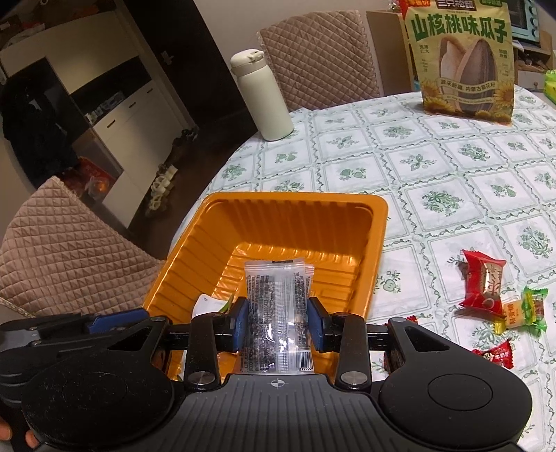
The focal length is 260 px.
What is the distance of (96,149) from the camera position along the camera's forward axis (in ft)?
5.225

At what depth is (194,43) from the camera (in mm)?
2048

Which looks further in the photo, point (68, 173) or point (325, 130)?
point (68, 173)

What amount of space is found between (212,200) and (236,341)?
0.240 metres

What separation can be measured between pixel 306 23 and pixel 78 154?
194.0 centimetres

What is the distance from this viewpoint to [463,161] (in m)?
0.290

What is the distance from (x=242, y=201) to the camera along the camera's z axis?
0.949 ft

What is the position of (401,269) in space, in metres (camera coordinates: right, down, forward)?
(0.124, 0.029, 0.238)

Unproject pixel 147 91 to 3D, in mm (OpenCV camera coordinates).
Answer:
(-1354, -1559, 2137)

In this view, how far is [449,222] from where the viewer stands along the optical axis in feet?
0.811

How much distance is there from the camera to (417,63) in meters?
0.311

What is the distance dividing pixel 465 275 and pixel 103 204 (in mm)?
2065

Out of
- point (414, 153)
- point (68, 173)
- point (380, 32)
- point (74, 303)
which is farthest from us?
point (68, 173)

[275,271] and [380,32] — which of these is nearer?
[275,271]

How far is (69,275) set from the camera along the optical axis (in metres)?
0.586

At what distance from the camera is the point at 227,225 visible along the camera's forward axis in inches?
12.59

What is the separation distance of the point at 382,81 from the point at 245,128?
1603 millimetres
